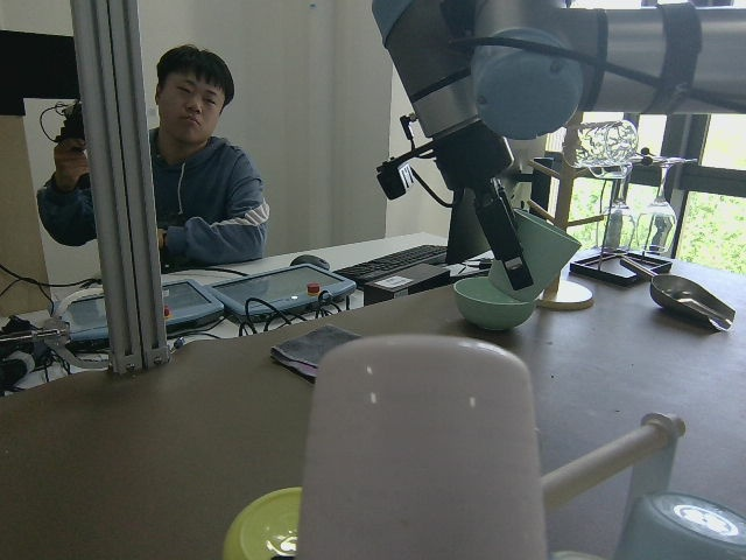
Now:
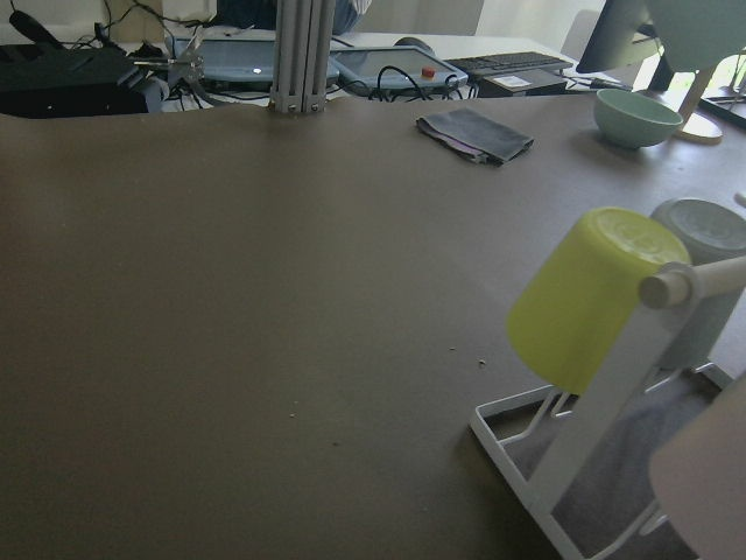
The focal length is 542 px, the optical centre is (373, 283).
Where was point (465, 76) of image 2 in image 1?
[352, 284]
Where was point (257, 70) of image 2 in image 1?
hidden
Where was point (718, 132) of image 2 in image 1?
[589, 294]
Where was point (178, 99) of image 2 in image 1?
[44, 369]
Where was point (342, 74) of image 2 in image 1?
[226, 305]
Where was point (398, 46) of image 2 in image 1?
[290, 266]
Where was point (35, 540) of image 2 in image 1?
out of view
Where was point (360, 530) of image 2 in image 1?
out of view
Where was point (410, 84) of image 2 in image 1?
[296, 303]
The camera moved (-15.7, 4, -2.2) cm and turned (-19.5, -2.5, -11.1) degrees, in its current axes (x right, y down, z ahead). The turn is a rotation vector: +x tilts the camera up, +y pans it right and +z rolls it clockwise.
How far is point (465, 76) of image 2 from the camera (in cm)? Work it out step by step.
Same point in image 1: (352, 284)
Lens distortion: small
With the camera's turn undone = (352, 284) rotated by (19.5, 2.5, 11.1) degrees = (394, 91)
Disparity in x = 394 - 465 = -71 px
Pixels from centre = 394 - 373 = 21 px
Depth = (focal length × move right - pixels from centre × move ahead) / disparity = (542 × (-15.7) - 21 × (-2.2)) / (-71) = (-8509.4 - (-46.2)) / (-71) = -8463.2 / (-71) = 119.2 cm
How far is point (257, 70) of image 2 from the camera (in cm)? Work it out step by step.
Same point in image 1: hidden, so can't triangulate
Depth ≈ 100.4 cm
